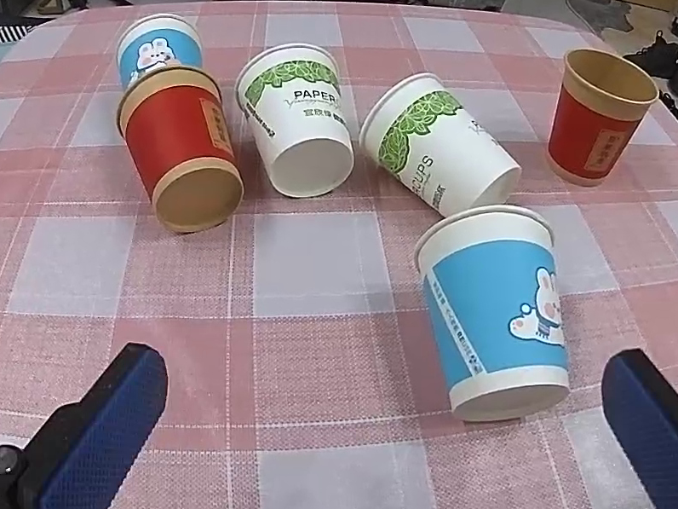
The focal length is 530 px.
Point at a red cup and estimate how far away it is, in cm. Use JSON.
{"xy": [588, 110], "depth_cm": 33.5}
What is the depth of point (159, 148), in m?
0.277
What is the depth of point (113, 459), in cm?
8.1
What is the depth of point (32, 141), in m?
0.344
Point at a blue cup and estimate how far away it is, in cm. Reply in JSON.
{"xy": [489, 272], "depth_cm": 22.5}
